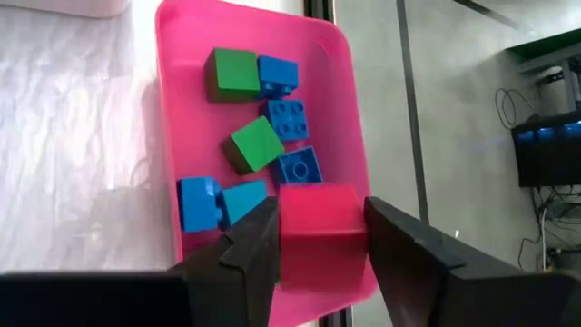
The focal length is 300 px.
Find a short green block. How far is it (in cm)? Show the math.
Location: (232, 83)
Edges: (205, 74), (258, 74)
Size in pixels = 258 - 205 = 53 px
Real size ~ 3.8 cm
Depth = focal length * real size / size in pixels = 300 * 3.8 / 53 = 21.5 cm
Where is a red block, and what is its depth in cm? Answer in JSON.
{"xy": [323, 232], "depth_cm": 9.4}
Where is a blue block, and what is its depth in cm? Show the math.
Location: (198, 189)
Edges: (198, 177), (202, 229)
Size in pixels = sqrt((202 - 198)**2 + (229 - 177)**2) = 52 px
Real size ~ 3.2 cm
Depth = focal length * real size / size in pixels = 300 * 3.2 / 52 = 18.5 cm
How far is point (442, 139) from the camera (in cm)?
177.2
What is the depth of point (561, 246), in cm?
223.1
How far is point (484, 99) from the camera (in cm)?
207.7
